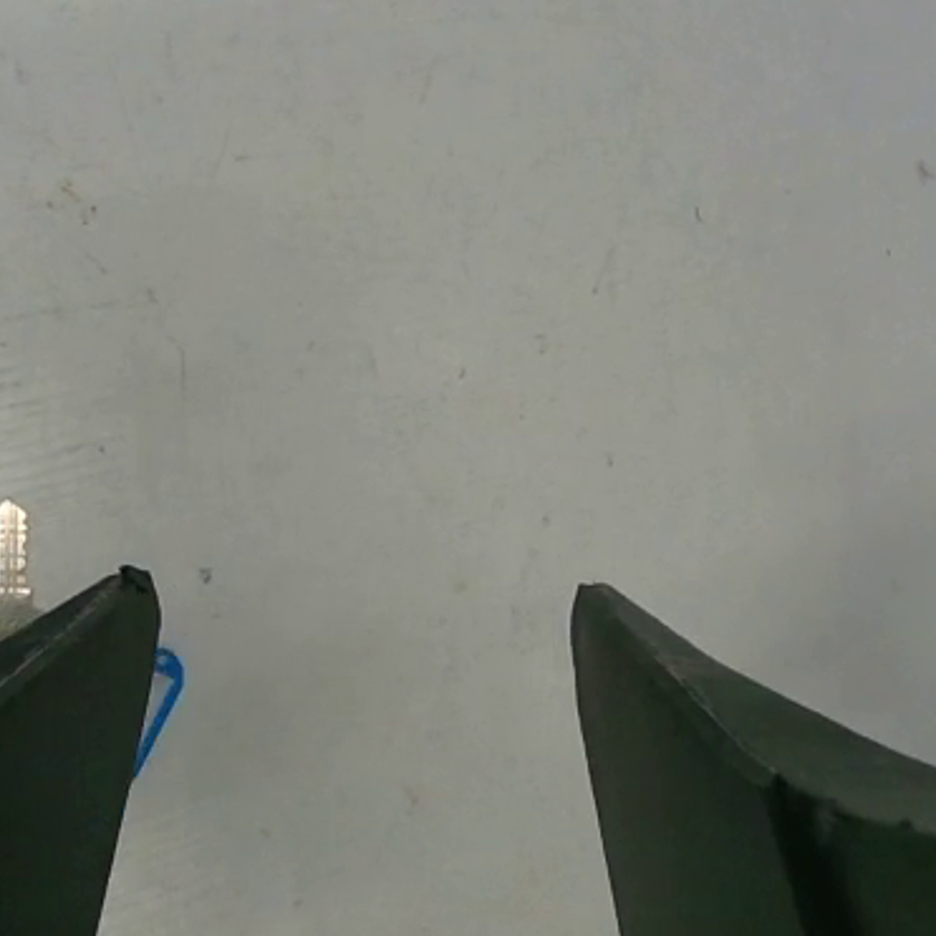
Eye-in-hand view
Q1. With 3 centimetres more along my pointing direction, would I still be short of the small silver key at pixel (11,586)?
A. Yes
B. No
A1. A.

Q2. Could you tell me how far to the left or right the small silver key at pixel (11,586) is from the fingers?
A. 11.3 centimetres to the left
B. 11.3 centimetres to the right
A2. A.

